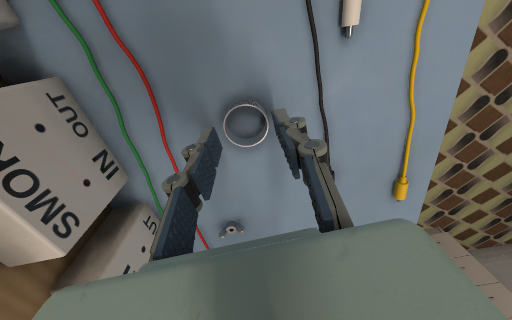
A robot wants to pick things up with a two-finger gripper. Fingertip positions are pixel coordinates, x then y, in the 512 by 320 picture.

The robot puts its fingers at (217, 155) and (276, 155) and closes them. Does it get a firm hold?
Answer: No

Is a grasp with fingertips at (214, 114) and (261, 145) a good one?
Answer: Yes

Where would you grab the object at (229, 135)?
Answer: [[213, 122], [278, 121]]

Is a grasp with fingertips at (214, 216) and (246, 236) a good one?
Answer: Yes

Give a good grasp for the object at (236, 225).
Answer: [[217, 233], [247, 218]]

